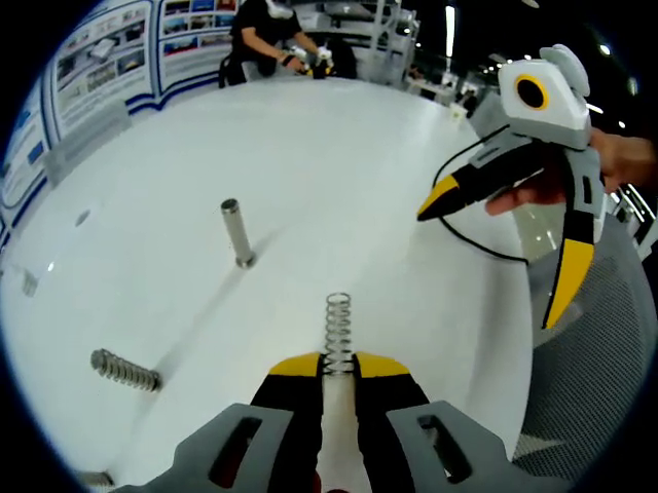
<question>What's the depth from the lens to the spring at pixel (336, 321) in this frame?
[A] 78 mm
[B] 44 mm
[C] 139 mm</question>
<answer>C</answer>
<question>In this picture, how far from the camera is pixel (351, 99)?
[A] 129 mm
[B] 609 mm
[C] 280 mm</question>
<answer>B</answer>
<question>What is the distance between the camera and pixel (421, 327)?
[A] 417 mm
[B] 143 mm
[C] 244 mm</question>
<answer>B</answer>
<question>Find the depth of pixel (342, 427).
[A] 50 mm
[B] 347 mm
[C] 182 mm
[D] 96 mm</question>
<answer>D</answer>
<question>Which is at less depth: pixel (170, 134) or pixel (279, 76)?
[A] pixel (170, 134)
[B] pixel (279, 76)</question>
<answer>A</answer>
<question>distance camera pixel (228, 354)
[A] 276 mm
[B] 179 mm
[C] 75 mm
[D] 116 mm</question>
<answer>D</answer>
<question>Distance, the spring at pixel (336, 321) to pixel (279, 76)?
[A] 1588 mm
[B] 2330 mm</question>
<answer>A</answer>
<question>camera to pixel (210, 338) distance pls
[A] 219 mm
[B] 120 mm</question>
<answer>B</answer>
